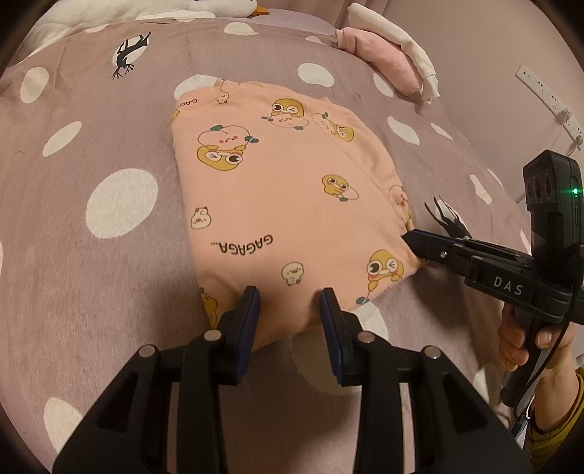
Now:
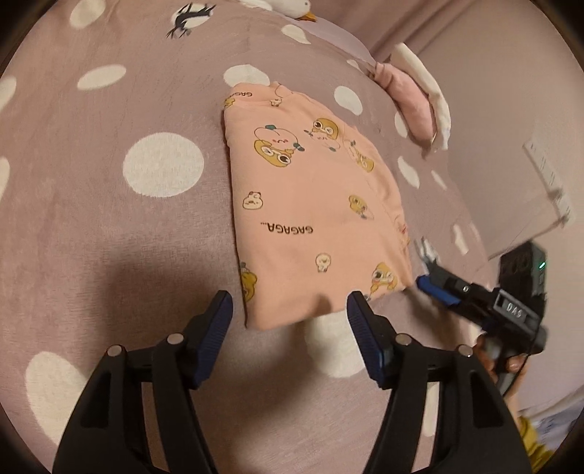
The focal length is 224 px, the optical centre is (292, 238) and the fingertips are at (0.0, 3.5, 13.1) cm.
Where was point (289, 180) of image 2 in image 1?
[242, 181]
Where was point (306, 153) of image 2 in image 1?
[262, 143]
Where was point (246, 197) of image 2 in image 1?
[193, 216]
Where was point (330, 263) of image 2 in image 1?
[304, 271]
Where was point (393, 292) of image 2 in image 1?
[401, 282]
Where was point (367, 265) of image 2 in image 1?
[358, 259]
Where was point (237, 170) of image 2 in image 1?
[183, 187]
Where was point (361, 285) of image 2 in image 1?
[352, 286]
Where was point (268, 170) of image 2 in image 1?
[215, 178]
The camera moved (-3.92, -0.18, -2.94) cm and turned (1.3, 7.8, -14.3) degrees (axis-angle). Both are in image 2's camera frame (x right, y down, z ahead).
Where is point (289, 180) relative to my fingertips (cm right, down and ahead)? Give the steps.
Same point in image 1: (242, 181)
Lens distortion: small
Without the rotation = (242, 181) rotated by (-1.3, -7.8, 14.3) degrees = (225, 170)
Shift in x = 225 - 289 = -64 px
Pixels from centre = 225 - 292 = -67 px
Depth = (focal length · move right - pixels from centre · move ahead) / shift = (224 · (-3.92) - (-67) · (-2.94)) / (-64) = (-878.08 - 196.98) / (-64) = -1075.06 / (-64) = 16.8 cm
Right of the camera = (x - centre x) · depth / focal length = (289 - 292) · 16.8 / 224 = -0.2 cm
Down from the camera = (y - centre y) · depth / focal length = (180 - 238) · 16.8 / 224 = -4.4 cm
From the fingertips = (right, down, depth) - fingertips = (-0.2, -4.4, 16.8) - (0.0, 3.5, 13.1) = (-0.2, -7.9, 3.7) cm
Between the fingers? no
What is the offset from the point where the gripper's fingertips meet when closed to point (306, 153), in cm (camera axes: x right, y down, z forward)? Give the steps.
Same point in image 1: (262, 143)
Lens distortion: small
Without the rotation = (262, 143) rotated by (-1.3, -7.8, 14.3) degrees = (255, 139)
Shift in x = 255 - 306 = -51 px
Pixels from centre = 255 - 292 = -37 px
Depth = (focal length · move right - pixels from centre · move ahead) / shift = (224 · (-3.92) - (-37) · (-2.94)) / (-51) = (-878.08 - 108.78) / (-51) = -986.86 / (-51) = 19.4 cm
Right of the camera ≈ 1.3 cm
Down from the camera ≈ -7.7 cm
From the fingertips = (right, down, depth) - fingertips = (1.3, -7.7, 19.4) - (0.0, 3.5, 13.1) = (1.3, -11.2, 6.3) cm
Between the fingers? no
